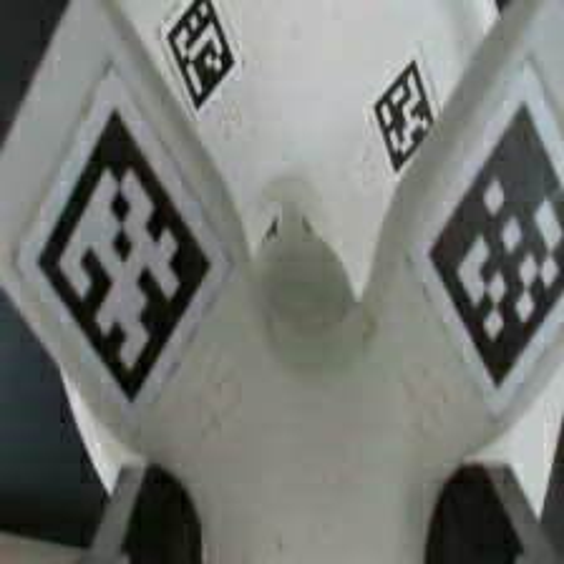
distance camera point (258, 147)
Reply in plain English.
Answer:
Along the camera's viewing axis, point (258, 147) is 16.9 cm out.
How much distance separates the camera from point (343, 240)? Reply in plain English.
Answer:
The camera is separated from point (343, 240) by 17.8 cm.
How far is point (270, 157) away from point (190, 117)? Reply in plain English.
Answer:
The straight-line distance between point (270, 157) and point (190, 117) is 3.5 cm.
